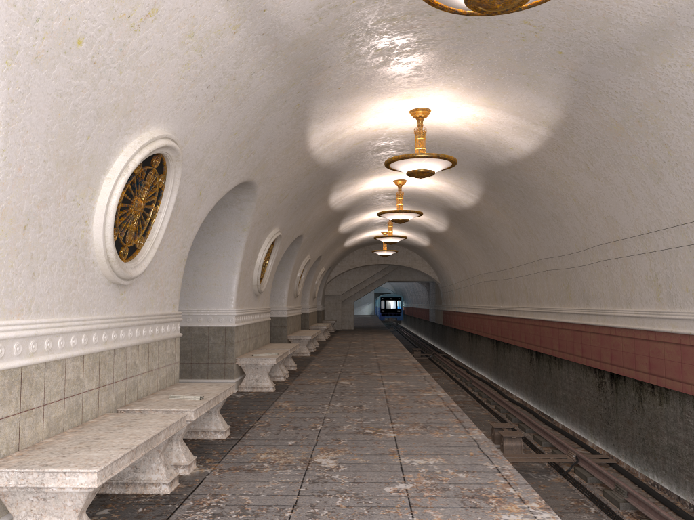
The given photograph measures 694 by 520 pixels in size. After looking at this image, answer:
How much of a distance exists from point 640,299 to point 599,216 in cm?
129

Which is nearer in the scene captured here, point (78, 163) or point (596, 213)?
point (78, 163)

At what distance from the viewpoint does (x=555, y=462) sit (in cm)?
855

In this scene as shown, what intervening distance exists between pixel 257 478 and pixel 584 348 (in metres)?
7.16

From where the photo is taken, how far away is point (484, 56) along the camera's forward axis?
647cm

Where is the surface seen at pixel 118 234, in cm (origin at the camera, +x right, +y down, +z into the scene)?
(-170, -19, 447)

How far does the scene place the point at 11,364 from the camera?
3247mm

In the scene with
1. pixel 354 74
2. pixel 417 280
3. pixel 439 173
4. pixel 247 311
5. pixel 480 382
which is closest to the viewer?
pixel 354 74

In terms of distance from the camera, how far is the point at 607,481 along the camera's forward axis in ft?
24.6

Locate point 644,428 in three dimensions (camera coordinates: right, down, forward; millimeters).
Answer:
(3996, 2269, 8064)

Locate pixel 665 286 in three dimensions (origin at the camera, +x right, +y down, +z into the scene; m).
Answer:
(3.83, 0.31, 7.23)

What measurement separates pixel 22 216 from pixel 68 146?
51 centimetres

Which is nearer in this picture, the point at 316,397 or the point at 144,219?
the point at 144,219

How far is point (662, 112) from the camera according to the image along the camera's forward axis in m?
5.78

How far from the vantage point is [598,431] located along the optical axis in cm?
968

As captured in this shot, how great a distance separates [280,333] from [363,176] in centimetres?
490

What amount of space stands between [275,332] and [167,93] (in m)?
11.0

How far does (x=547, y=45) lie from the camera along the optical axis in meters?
5.91

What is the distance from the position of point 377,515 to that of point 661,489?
543cm

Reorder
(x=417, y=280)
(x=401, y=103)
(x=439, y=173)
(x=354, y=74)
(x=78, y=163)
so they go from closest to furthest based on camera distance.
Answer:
(x=78, y=163) → (x=354, y=74) → (x=401, y=103) → (x=439, y=173) → (x=417, y=280)

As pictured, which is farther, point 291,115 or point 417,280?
point 417,280

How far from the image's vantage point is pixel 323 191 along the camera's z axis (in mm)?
11659

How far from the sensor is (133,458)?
3.44 meters
